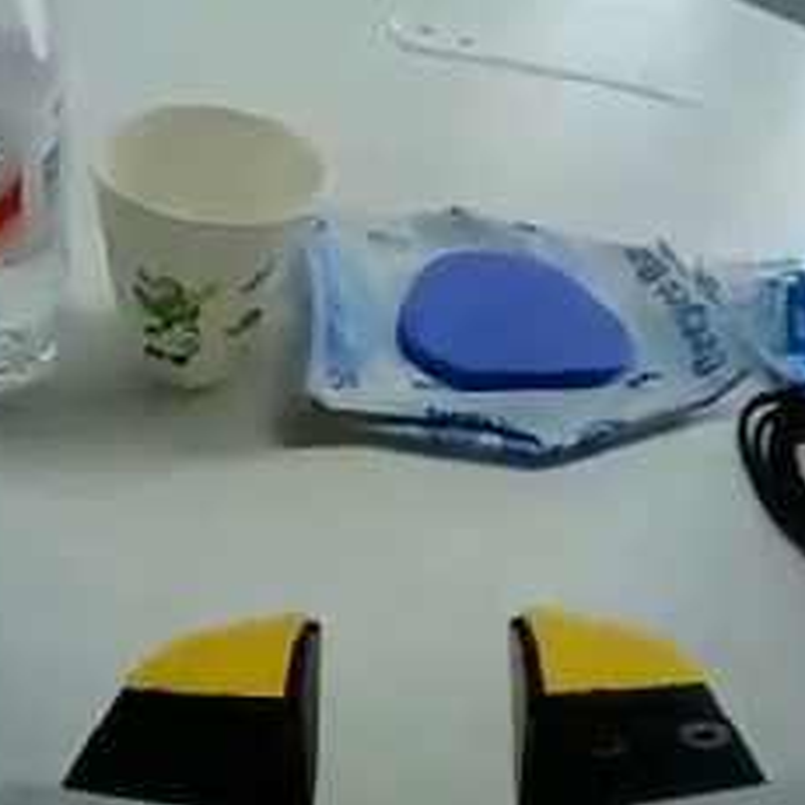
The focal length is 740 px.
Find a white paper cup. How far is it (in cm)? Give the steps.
Position in the image: (204, 183)
Edges: (137, 354), (233, 110)
Size in the image = √((233 − 137)² + (354 − 110)²) = 262 px
Real size ≈ 9.0 cm
Distance = focal length × real size / size in the image = 740 × 9.0 / 262 = 25.4 cm
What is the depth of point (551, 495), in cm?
26.9
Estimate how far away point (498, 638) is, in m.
0.218
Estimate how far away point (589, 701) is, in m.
0.087
